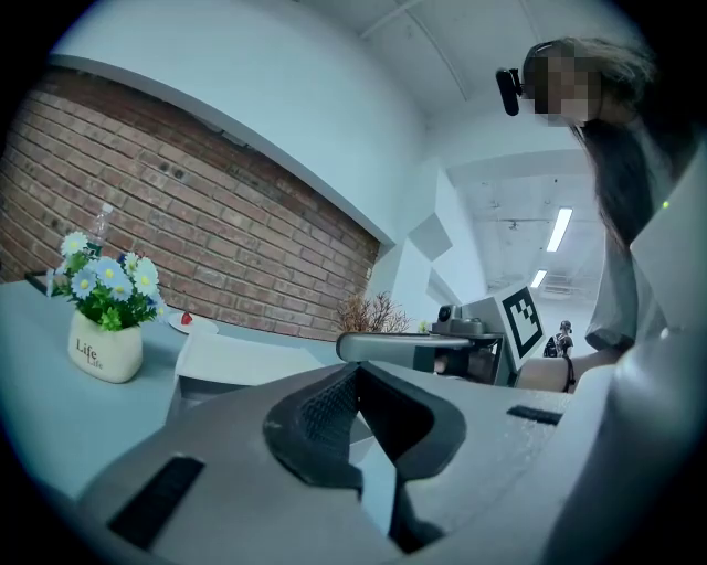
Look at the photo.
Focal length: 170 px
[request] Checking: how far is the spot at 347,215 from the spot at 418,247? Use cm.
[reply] 52.0
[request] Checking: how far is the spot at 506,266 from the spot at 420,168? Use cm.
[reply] 415.6
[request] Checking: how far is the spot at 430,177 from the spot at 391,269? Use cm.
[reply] 71.0
